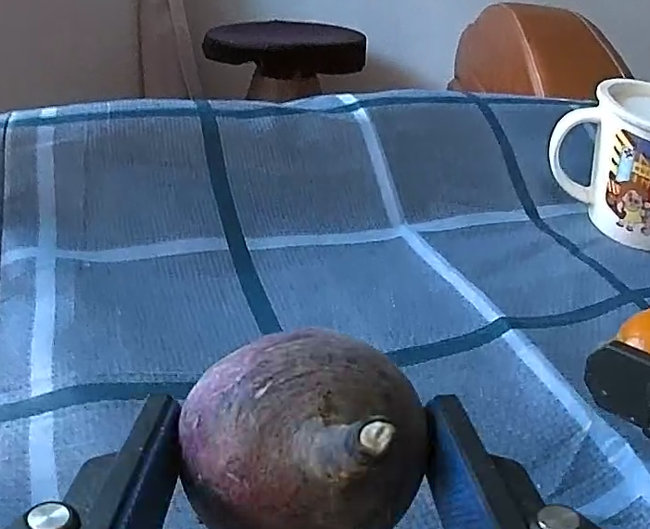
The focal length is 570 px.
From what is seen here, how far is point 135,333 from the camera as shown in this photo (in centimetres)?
24.1

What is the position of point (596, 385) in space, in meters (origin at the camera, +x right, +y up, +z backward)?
(0.070, -0.031, -0.133)

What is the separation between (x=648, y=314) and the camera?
0.453ft

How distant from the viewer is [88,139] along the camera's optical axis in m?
0.320

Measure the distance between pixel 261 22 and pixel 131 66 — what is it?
0.578 metres

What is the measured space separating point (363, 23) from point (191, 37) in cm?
78.7

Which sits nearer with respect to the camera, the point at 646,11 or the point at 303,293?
the point at 303,293

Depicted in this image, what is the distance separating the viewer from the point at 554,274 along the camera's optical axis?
0.319 meters

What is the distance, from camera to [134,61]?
88.01 inches

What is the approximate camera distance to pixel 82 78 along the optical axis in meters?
1.871

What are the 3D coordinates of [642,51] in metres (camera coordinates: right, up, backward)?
(1.425, 0.938, -2.133)

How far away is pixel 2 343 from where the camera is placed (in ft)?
0.744

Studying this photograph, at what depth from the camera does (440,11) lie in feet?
7.382

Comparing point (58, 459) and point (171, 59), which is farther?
point (171, 59)

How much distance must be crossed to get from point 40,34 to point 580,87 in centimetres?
158.3

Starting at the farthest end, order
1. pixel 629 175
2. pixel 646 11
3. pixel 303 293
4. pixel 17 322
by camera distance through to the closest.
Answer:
1. pixel 646 11
2. pixel 629 175
3. pixel 303 293
4. pixel 17 322

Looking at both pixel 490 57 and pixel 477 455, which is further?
pixel 490 57

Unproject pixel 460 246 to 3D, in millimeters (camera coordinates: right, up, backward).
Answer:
(81, 11, -334)

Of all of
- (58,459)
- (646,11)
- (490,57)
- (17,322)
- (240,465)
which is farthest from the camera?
(646,11)

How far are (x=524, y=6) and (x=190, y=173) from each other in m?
1.344

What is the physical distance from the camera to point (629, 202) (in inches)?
13.57

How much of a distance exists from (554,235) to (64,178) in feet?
1.023

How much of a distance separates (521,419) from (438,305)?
0.081 m
